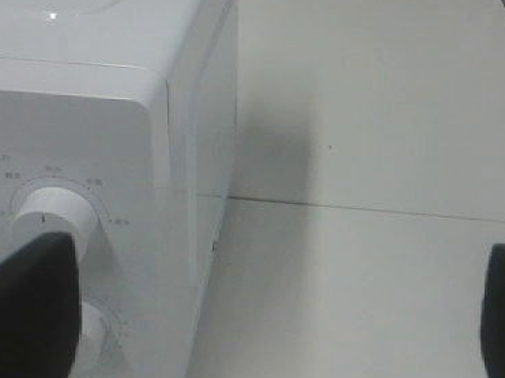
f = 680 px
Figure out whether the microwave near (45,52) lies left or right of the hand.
left
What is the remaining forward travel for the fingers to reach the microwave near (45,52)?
0.212 m
